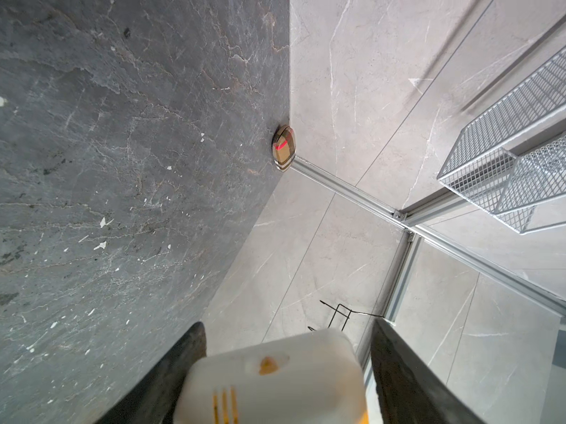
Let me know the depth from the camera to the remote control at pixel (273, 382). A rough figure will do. Maybe 66 millimetres.
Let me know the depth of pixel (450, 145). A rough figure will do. Maybe 422 millimetres.
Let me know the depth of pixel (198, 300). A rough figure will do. Maybe 576 millimetres.
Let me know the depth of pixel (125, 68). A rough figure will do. Maybe 163 millimetres.
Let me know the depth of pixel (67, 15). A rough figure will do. Maybe 124 millimetres.
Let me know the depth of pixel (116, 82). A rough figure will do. Maybe 162 millimetres.
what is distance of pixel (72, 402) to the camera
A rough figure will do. It's 303 millimetres away.
